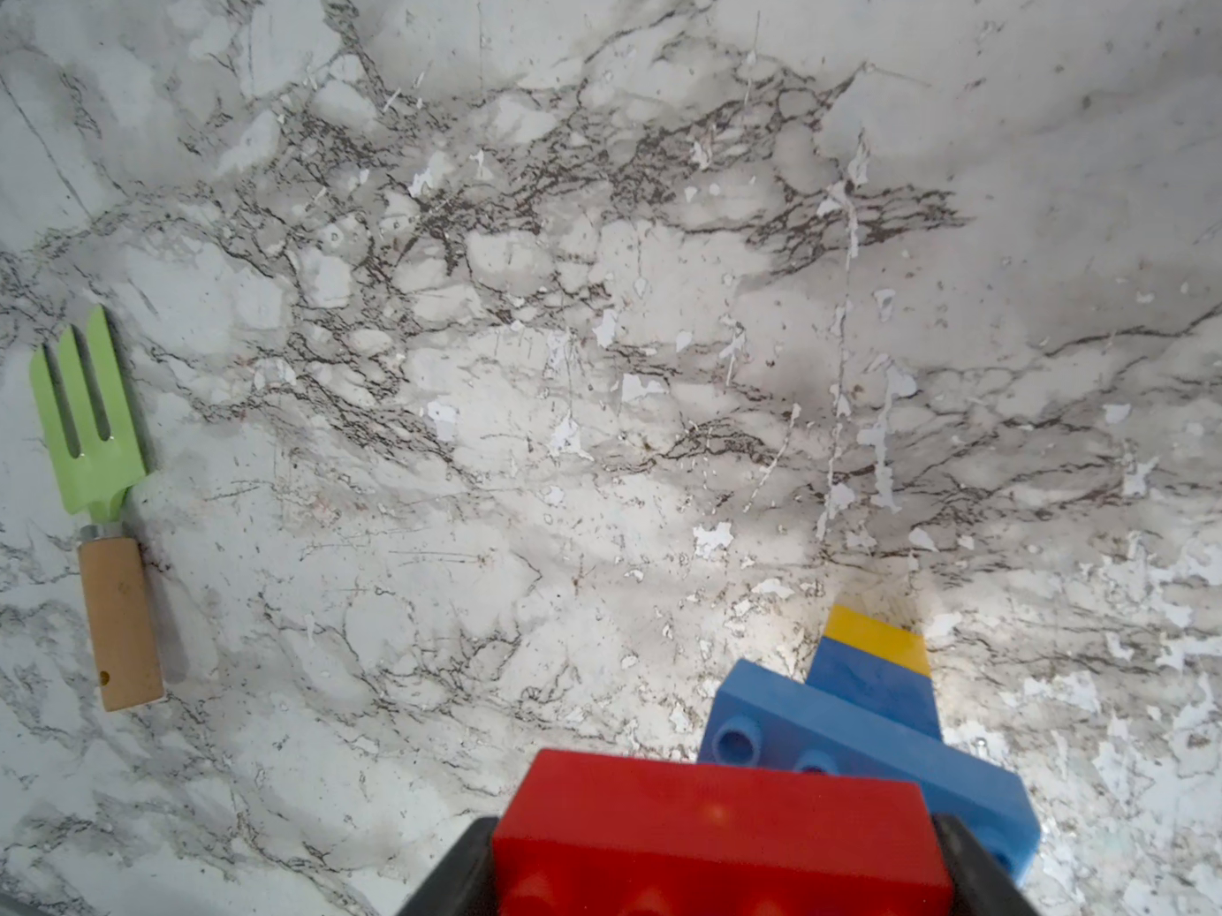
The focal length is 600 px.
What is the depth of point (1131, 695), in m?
0.185
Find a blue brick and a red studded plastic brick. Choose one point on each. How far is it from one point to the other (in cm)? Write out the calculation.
Blue brick: at (778, 725), depth ≈ 11.6 cm
Red studded plastic brick: at (720, 902), depth ≈ 7.1 cm
Gap in the image plane ≈ 1.4 cm
Depth gap = 11.6 − 7.1 = 4.5 cm
Total distance = √(gap in the image plane² + depth gap²) = √(1.4² + 4.5²) = 4.7 cm
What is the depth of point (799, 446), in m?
0.208
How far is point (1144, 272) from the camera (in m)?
0.174
